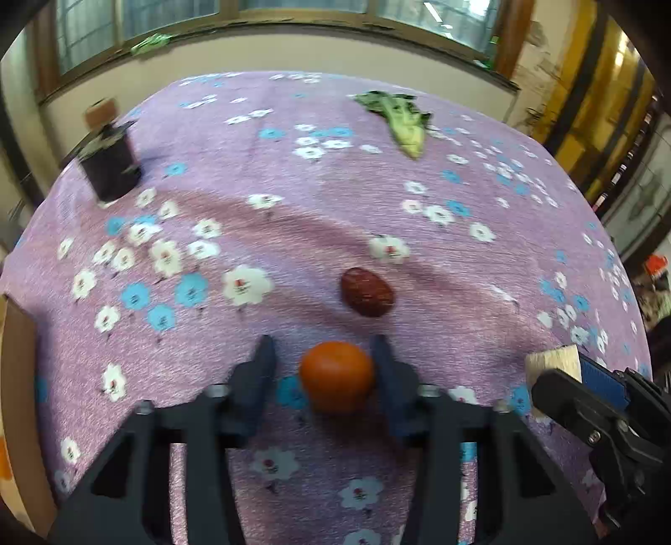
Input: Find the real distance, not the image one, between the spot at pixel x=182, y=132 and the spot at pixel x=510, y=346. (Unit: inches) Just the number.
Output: 14.7
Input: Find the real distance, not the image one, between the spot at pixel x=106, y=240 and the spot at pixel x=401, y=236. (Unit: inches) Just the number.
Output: 8.7
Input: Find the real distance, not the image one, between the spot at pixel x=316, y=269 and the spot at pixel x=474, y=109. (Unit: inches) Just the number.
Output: 52.4
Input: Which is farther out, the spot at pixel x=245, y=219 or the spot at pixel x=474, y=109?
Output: spot at pixel x=474, y=109
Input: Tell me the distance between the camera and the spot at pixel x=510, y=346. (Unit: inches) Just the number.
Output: 5.2
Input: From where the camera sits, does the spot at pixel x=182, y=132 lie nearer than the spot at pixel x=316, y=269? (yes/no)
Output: no
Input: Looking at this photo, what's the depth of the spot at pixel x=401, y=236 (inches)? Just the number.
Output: 6.8
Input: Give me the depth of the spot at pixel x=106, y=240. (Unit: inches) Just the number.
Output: 5.7
